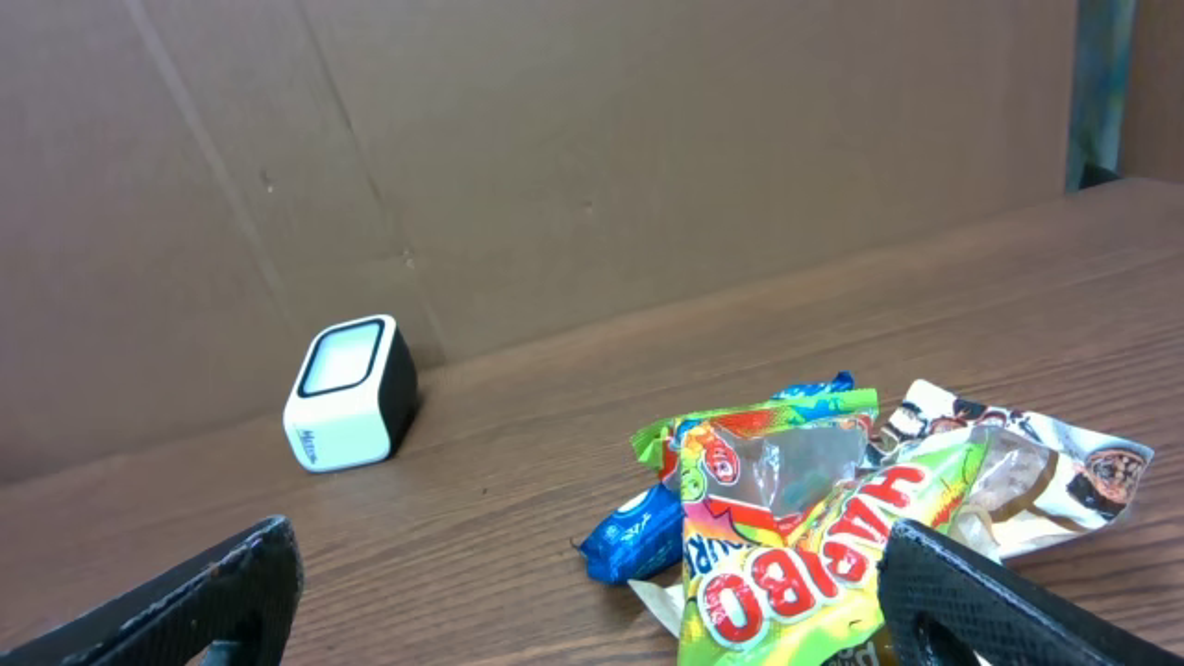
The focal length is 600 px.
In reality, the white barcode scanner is 114 millimetres wide.
